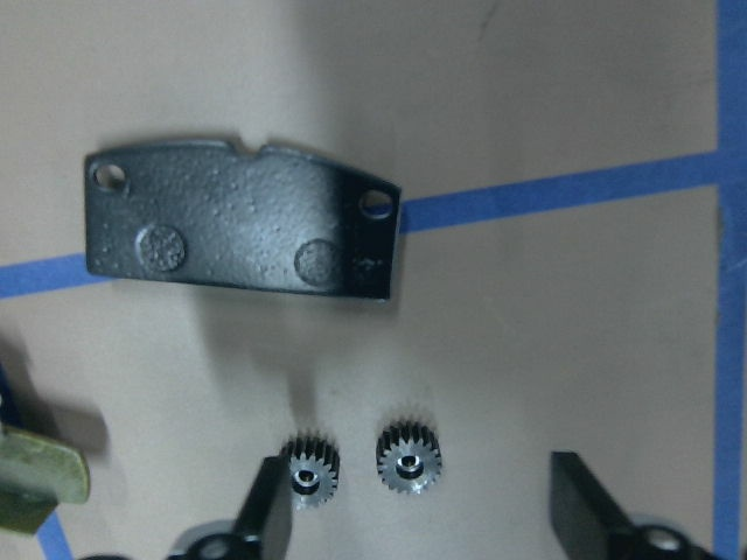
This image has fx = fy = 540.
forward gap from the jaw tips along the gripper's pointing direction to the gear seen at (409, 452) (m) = 0.024
